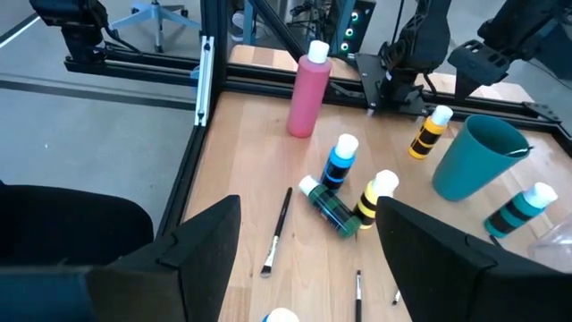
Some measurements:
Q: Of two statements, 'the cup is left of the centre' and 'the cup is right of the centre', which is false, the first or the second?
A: The first.
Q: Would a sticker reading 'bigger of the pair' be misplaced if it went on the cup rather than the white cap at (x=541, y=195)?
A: No.
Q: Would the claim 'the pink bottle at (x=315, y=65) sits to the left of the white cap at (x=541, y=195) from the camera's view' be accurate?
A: Yes.
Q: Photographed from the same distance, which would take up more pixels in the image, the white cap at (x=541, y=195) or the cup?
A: The cup.
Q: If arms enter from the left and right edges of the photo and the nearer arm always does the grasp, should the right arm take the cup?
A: Yes.
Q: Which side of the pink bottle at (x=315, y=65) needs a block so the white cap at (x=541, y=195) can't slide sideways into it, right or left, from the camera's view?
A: Right.
